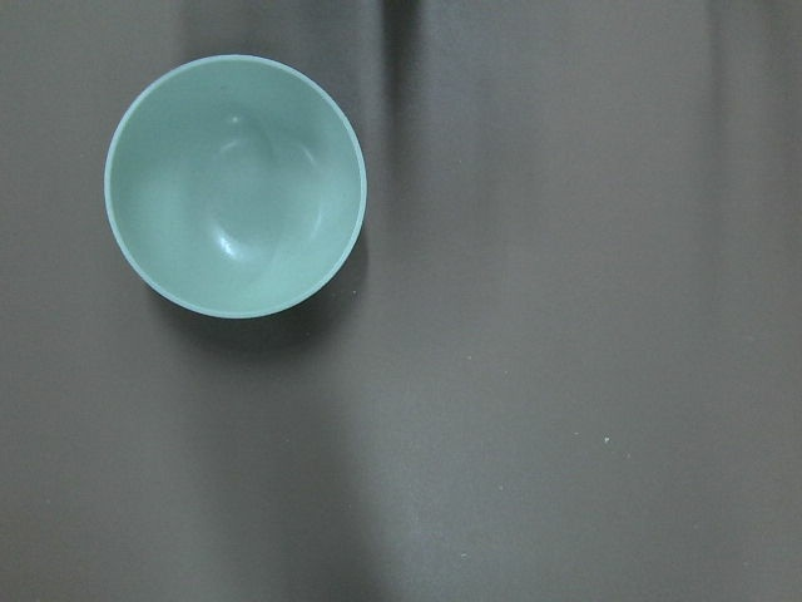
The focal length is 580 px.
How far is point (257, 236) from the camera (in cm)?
35.4
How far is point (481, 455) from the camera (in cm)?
36.2
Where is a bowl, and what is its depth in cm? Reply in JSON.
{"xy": [234, 182], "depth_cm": 35.3}
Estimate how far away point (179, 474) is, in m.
0.359
